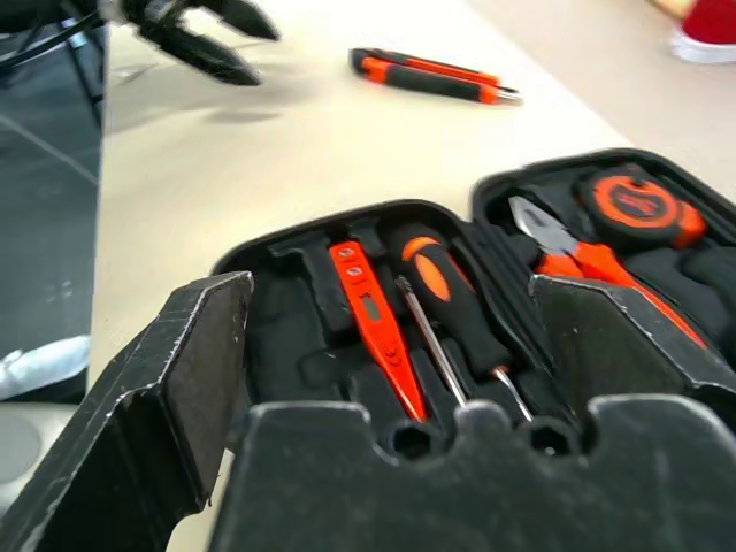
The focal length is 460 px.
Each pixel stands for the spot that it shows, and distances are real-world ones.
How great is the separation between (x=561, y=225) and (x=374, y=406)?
148mm

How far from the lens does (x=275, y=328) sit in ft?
0.773

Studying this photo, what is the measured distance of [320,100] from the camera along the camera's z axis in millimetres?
392

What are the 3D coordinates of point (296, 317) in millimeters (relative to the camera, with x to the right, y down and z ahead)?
(-36, 24, 240)

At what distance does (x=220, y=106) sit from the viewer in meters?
0.387

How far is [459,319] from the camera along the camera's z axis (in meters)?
0.218

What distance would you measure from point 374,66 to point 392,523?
0.416 meters

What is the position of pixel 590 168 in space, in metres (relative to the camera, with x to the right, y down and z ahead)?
(0.141, -0.065, 0.287)

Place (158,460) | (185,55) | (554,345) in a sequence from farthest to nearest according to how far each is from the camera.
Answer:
(185,55) → (554,345) → (158,460)

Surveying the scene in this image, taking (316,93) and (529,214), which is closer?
(529,214)

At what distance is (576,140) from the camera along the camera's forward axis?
0.348 metres

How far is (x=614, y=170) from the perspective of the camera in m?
0.283

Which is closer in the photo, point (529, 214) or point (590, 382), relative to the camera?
point (590, 382)

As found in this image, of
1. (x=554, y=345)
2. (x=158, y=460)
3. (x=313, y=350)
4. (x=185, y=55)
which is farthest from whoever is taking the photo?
(x=185, y=55)

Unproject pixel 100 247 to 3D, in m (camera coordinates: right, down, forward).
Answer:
(-0.166, -0.015, 0.284)

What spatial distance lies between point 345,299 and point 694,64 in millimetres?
427

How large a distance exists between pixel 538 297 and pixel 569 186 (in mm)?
208

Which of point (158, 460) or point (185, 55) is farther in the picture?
point (185, 55)

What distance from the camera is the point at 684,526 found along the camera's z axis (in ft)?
0.130

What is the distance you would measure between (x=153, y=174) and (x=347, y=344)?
0.207 m

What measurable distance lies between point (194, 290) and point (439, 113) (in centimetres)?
33.9

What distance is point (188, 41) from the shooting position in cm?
35.0

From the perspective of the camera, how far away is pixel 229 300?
0.287 ft
